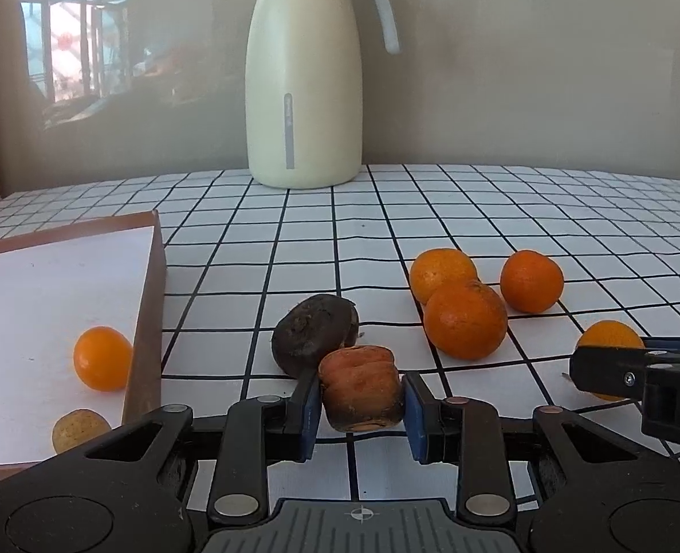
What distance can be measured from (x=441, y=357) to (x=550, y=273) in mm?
84

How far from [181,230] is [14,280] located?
15.9 cm

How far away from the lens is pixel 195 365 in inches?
8.13

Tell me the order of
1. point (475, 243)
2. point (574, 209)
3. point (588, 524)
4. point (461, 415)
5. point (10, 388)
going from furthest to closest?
1. point (574, 209)
2. point (475, 243)
3. point (10, 388)
4. point (461, 415)
5. point (588, 524)

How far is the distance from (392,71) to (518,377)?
455 mm

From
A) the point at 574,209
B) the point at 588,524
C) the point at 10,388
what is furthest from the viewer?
the point at 574,209

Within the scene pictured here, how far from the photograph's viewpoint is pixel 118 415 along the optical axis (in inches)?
6.72

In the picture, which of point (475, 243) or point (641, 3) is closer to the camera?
point (475, 243)

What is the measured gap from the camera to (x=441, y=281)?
0.229 meters

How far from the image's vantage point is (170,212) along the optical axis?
0.407 metres

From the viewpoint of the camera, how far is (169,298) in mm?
265

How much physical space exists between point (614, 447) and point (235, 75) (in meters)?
0.574

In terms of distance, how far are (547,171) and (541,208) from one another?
0.171 m

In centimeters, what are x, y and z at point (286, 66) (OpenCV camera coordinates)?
(-5.6, -21.1, 39.5)

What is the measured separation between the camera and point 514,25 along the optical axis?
48.3 centimetres

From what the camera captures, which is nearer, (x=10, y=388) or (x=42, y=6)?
(x=10, y=388)

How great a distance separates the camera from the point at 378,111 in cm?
54.1

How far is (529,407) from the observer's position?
0.174 metres

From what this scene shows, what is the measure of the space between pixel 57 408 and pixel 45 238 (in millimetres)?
142

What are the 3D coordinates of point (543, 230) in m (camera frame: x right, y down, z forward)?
(0.182, -0.041, 0.353)

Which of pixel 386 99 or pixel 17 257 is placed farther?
pixel 386 99

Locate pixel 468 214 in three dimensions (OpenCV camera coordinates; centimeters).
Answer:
(12.0, -5.8, 38.5)

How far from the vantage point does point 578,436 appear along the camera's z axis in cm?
7.9
